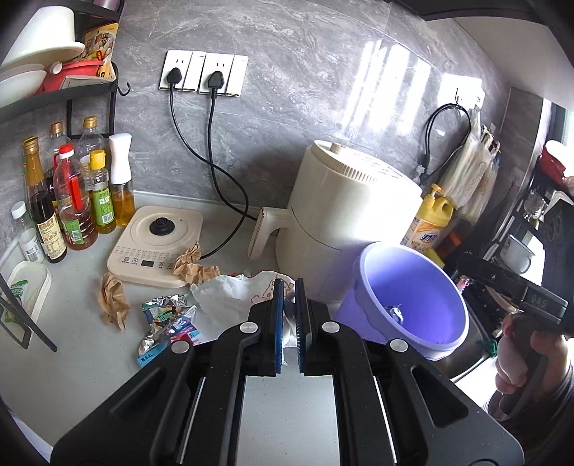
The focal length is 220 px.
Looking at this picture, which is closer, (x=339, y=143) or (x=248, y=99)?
(x=248, y=99)

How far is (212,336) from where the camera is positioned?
0.849 feet

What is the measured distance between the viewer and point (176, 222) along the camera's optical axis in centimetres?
44.0

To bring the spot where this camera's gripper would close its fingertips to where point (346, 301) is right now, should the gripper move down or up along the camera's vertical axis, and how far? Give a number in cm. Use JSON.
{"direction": "down", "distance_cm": 6.6}

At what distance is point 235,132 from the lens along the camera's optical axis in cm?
42.3

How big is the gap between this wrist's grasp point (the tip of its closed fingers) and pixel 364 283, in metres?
0.133

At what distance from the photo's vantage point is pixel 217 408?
3.9 cm

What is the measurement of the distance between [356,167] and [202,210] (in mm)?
367

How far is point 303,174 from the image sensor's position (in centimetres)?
36.4

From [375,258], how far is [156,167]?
48.7 cm

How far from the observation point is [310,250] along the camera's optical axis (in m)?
0.344

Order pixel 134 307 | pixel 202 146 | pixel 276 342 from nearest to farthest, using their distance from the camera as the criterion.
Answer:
1. pixel 276 342
2. pixel 134 307
3. pixel 202 146

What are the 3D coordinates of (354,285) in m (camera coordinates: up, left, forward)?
(-0.065, -0.079, 0.245)

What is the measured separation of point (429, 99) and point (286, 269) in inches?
21.81

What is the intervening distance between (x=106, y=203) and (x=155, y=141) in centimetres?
17.4

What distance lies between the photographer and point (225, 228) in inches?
20.12

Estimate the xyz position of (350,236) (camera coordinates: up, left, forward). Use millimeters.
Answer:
(-9, -93, 312)

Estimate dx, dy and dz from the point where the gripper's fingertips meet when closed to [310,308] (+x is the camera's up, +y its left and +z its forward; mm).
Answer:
(0, -11, -36)

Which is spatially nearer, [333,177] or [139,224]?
[333,177]

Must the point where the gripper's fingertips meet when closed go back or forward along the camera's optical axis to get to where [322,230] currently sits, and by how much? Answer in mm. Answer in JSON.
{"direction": "forward", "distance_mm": 189}

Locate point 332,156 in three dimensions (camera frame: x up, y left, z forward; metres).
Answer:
(0.104, -0.065, 0.296)

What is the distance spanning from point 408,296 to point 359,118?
1.273ft

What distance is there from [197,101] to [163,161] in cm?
15.5

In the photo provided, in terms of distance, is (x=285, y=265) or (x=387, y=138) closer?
(x=285, y=265)

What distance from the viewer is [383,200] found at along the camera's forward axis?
28.6 centimetres

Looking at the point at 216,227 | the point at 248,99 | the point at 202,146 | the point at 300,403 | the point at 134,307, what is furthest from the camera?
the point at 216,227

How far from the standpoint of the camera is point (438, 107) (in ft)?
1.382
